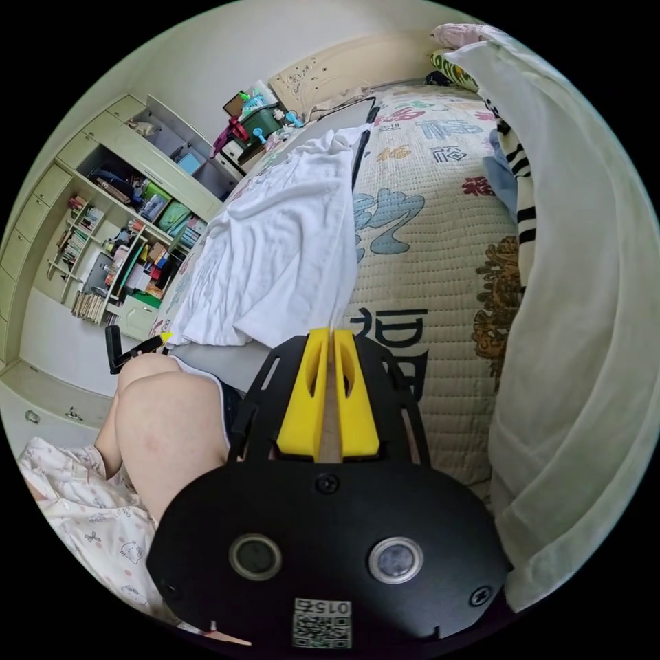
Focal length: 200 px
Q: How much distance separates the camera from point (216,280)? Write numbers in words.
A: sixty-five centimetres
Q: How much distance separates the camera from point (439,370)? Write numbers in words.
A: twenty-five centimetres
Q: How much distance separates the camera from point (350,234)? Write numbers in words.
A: forty-two centimetres
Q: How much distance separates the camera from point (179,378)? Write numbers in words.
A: thirty-five centimetres
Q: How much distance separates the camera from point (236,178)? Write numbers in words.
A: three hundred one centimetres
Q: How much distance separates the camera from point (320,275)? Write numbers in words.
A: thirty-eight centimetres
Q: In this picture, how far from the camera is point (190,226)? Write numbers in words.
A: three hundred fifty centimetres
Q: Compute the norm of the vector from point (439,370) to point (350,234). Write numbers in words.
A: thirty-five centimetres
